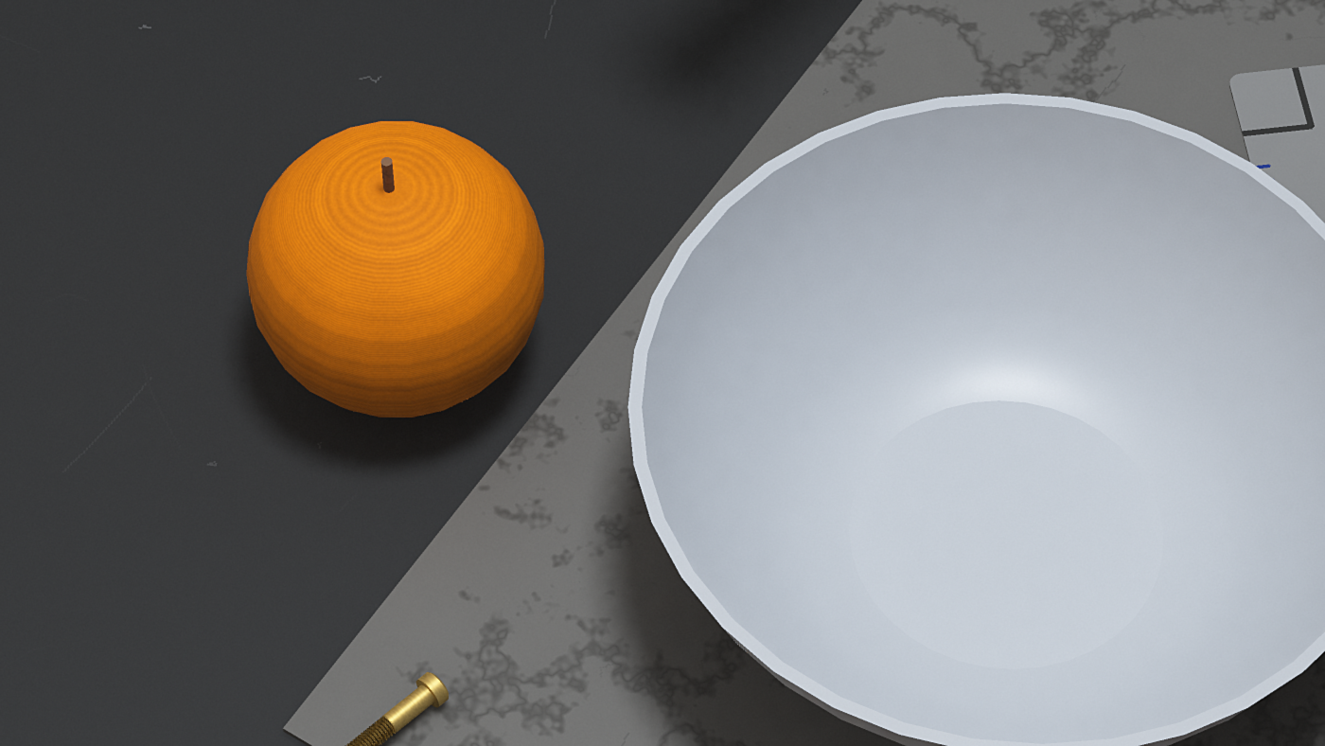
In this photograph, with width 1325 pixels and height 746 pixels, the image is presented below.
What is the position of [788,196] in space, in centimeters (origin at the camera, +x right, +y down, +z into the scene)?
(2.9, -4.0, 94.2)

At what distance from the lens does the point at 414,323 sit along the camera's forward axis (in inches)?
36.27

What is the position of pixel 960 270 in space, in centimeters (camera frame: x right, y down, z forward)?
(7.0, -2.4, 96.5)

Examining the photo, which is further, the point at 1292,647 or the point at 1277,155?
the point at 1277,155

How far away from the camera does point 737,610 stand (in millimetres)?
899

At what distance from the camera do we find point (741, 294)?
0.941 m

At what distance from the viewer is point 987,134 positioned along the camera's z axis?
951 mm

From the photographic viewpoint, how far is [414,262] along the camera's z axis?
92.0cm

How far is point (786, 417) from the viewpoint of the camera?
3.116 ft

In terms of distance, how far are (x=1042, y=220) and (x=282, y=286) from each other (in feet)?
0.584

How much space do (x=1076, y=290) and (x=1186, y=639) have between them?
0.091m

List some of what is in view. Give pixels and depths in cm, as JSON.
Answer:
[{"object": "bowl", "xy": [998, 424], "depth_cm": 96.0}]

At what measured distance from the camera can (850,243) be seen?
0.956 metres

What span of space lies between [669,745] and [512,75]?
19.3 centimetres

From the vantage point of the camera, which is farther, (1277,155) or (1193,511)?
(1277,155)

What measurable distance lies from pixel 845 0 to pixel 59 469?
9.17 inches

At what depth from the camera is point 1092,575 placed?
3.076 feet
